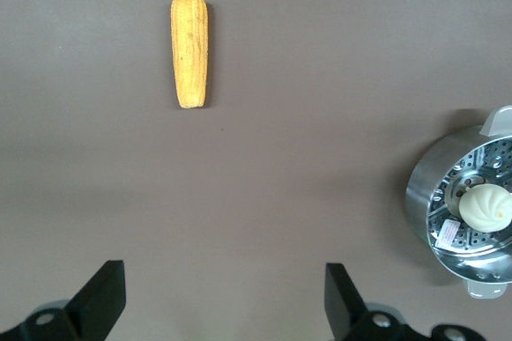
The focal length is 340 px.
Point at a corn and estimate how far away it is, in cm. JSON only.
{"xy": [189, 51], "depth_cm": 47.6}
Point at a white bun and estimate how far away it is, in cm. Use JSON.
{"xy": [486, 206], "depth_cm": 53.1}
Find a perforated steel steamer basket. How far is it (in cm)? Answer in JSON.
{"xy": [425, 199], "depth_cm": 50.5}
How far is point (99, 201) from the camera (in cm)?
58.1
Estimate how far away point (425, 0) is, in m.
0.497
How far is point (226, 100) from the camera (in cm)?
53.6
